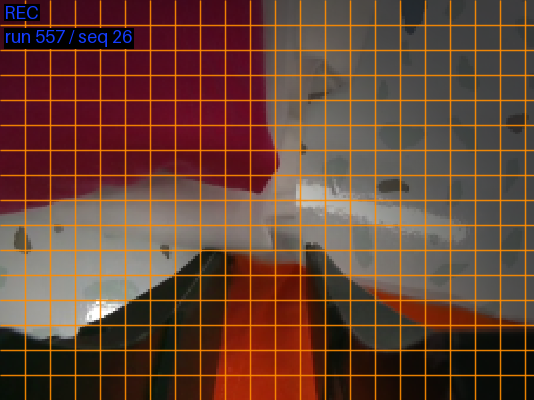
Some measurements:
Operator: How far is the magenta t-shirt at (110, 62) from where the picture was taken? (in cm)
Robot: approx. 9.0 centimeters
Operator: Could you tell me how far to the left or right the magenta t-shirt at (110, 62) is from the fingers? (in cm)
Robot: 3.3 centimeters to the left
